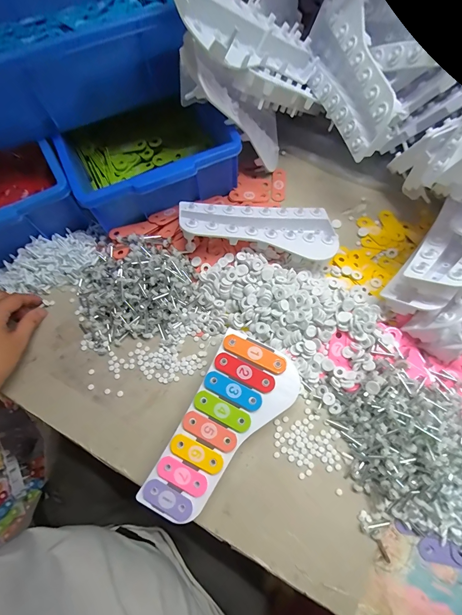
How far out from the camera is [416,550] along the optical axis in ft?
0.97

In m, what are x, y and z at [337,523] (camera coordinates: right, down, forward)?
(0.127, 0.256, 0.310)

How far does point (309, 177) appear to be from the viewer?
0.53 meters

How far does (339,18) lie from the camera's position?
16.44 inches

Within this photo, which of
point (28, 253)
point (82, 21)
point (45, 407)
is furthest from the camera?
point (82, 21)

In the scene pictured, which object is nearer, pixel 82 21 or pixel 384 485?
pixel 384 485

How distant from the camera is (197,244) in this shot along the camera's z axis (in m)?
0.46

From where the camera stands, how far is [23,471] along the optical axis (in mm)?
769

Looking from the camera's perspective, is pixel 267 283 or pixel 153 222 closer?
pixel 267 283

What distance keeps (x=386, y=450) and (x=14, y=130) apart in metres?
0.67

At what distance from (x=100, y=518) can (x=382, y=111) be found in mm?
652

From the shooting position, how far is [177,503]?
0.962ft

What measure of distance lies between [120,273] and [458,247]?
456mm

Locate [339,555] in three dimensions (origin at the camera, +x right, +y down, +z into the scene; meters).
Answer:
(0.124, 0.285, 0.298)

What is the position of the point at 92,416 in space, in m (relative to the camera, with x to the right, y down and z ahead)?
(-0.185, 0.148, 0.370)

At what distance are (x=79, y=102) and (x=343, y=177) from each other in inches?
17.11

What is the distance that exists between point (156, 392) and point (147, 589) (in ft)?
0.70

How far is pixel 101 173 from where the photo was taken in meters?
0.51

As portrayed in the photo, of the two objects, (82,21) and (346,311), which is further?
(82,21)

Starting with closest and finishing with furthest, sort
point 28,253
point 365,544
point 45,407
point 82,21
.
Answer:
1. point 365,544
2. point 45,407
3. point 28,253
4. point 82,21

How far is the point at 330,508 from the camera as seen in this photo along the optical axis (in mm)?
317

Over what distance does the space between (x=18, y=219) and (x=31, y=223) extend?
19 millimetres

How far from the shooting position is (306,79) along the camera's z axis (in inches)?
18.02
